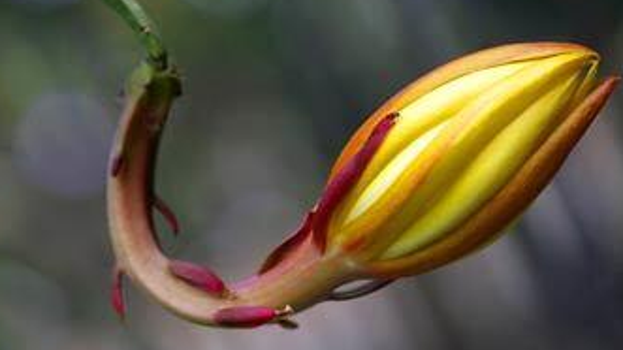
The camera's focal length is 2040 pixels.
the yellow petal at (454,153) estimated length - 0.052 m
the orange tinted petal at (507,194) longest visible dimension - 0.051 m
